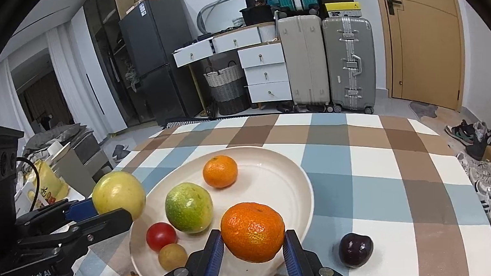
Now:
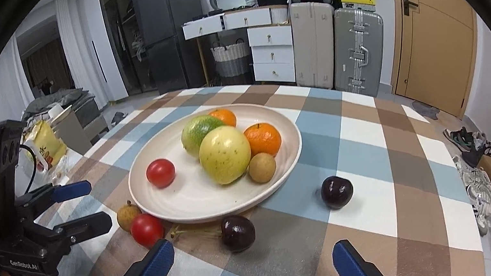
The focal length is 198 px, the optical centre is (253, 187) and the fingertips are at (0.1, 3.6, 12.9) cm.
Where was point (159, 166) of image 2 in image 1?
[158, 232]
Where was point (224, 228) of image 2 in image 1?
out of view
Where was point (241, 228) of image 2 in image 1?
out of view
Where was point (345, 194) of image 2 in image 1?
[365, 252]
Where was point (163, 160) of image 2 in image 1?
[162, 224]
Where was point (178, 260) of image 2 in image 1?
out of view
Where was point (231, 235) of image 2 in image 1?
out of view
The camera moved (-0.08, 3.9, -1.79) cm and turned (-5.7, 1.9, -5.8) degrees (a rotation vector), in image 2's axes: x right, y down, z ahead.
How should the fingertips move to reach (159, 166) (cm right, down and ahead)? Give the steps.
In image 1: (158, 232)
Lens distortion: too large to triangulate
Depth ≈ 19.3 cm
Right of the camera ≈ -10.0 cm
Down from the camera ≈ -2.2 cm
From the fingertips = (right, down, depth) - fingertips = (-10.0, -2.2, 19.3) - (0.1, 3.6, 12.9) = (-10.1, -5.8, 6.4) cm
Would closing now pinch that exact spot? no
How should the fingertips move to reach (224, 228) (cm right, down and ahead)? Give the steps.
In image 1: out of view, so can't triangulate
Depth ≈ 13.9 cm
Right of the camera = (x - centre x) · depth / focal length = (224 - 253) · 13.9 / 198 = -2.0 cm
Down from the camera = (y - centre y) · depth / focal length = (228 - 187) · 13.9 / 198 = 2.9 cm
From the fingertips = (right, down, depth) - fingertips = (-2.0, 2.9, 13.9) - (0.1, 3.6, 12.9) = (-2.1, -0.7, 1.0) cm
Would closing now pinch that exact spot? maybe
